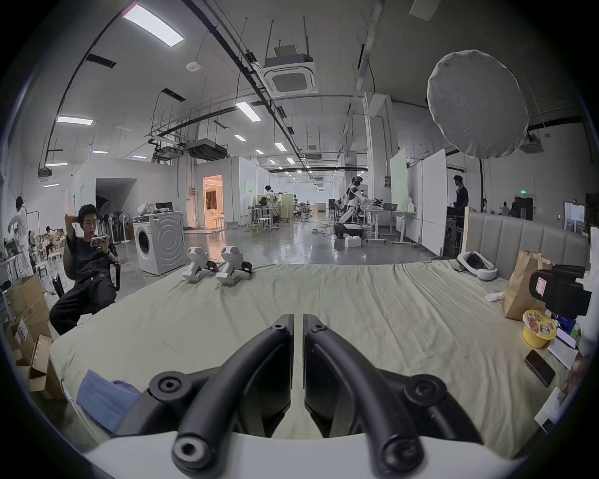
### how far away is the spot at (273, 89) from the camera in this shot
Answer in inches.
I'd say 106.1 inches.

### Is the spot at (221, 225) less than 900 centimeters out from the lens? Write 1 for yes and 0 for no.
1

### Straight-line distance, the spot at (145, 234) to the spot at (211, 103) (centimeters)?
roughly 496.4 centimeters

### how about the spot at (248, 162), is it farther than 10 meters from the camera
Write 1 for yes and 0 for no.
0

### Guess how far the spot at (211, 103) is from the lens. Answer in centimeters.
It's about 411.5 centimeters away.

